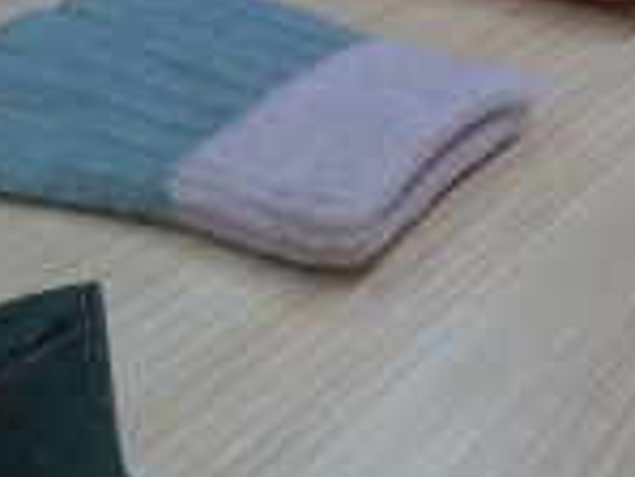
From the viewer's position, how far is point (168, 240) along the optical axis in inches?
8.53

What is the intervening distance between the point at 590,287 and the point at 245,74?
0.373 feet

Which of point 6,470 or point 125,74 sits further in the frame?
point 125,74

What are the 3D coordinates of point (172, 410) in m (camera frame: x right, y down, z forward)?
(-0.026, 0.032, 0.175)

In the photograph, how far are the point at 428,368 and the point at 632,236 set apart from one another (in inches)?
2.41

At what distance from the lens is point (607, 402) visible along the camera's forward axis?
0.16m

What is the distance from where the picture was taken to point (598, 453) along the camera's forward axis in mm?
154

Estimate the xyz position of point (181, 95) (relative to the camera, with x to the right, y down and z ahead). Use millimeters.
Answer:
(-34, -36, 250)

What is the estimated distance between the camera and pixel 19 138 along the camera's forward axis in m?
0.24

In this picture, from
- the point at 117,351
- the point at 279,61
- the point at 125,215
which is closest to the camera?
the point at 117,351

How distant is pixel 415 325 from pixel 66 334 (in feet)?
0.35

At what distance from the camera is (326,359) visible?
181 mm

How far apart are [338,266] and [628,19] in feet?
0.49

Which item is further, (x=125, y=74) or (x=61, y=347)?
(x=125, y=74)

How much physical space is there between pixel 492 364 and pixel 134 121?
0.12 meters

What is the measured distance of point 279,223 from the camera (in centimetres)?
20.6

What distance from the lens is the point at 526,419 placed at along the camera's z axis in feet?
0.53

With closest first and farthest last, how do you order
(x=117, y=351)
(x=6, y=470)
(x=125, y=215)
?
(x=6, y=470), (x=117, y=351), (x=125, y=215)

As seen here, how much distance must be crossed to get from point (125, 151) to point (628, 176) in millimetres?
121

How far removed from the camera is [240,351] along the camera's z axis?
185mm

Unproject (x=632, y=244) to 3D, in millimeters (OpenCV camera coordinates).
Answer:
(70, 1, 198)

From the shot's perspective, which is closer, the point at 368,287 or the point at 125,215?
the point at 368,287

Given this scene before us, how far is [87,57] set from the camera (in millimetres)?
274
